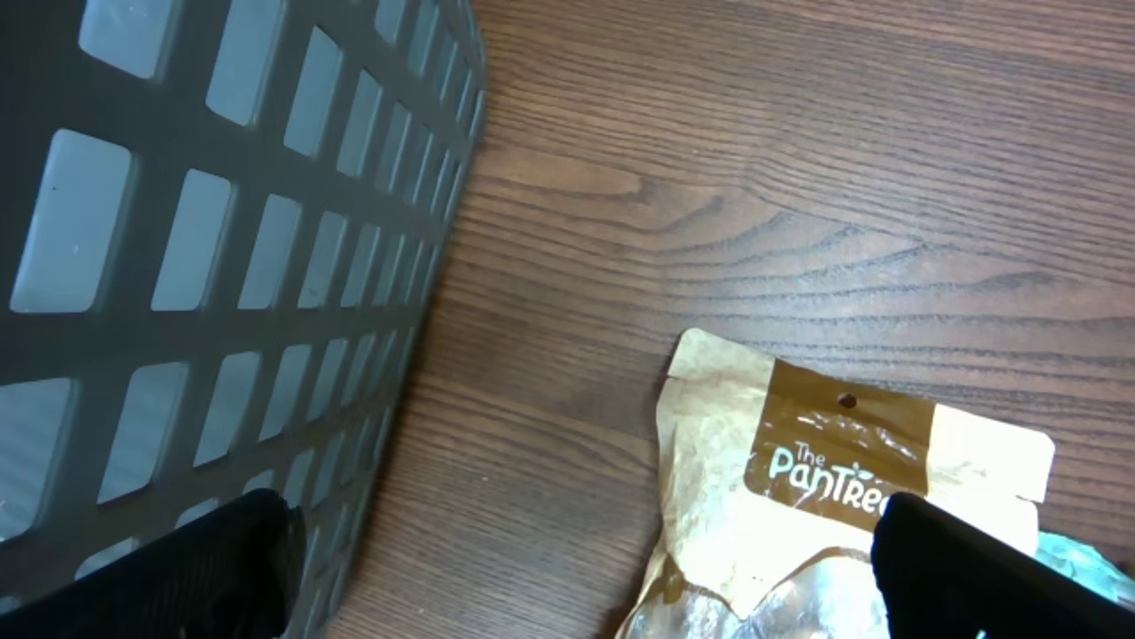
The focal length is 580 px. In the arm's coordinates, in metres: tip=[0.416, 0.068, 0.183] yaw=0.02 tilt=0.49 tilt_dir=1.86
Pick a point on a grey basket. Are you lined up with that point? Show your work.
Grey basket: pixel (238, 135)
Spot straight below the gripper: (621, 398)
Offset right in the image ≈ -0.067 m
Offset up in the image ≈ 0.069 m
Image right, in the arm's axes = (cos(yaw), sin(yaw)) = (cos(0.02), sin(0.02)) = (1.000, 0.020)
Image up, in the arm's axes = (-sin(yaw), cos(yaw)) = (-0.020, 1.000)
Move = offset right * image right + offset up * image up = -0.067 * (1.000, 0.020) + 0.069 * (-0.020, 1.000) = (-0.068, 0.068) m
Goal = tip + move = (0.416, 0.068) + (-0.068, 0.068) = (0.348, 0.136) m
Distance to move = sqrt((-0.068)^2 + 0.068^2) = 0.096 m
Lined up (within 0.02 m)? 0.096 >= 0.02, so no
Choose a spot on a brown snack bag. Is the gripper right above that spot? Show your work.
Brown snack bag: pixel (793, 444)
Spot straight below the gripper: (621, 398)
Offset right in the image ≈ 0.074 m
Offset up in the image ≈ -0.014 m
Image right, in the arm's axes = (cos(yaw), sin(yaw)) = (cos(0.02), sin(0.02)) = (1.000, 0.020)
Image up, in the arm's axes = (-sin(yaw), cos(yaw)) = (-0.020, 1.000)
Move = offset right * image right + offset up * image up = 0.074 * (1.000, 0.020) + (-0.014) * (-0.020, 1.000) = (0.074, -0.013) m
Goal = tip + move = (0.416, 0.068) + (0.074, -0.013) = (0.490, 0.055) m
Distance to move = sqrt(0.074^2 + (-0.013)^2) = 0.075 m
Lined up (within 0.02 m)? 0.075 >= 0.02, so no
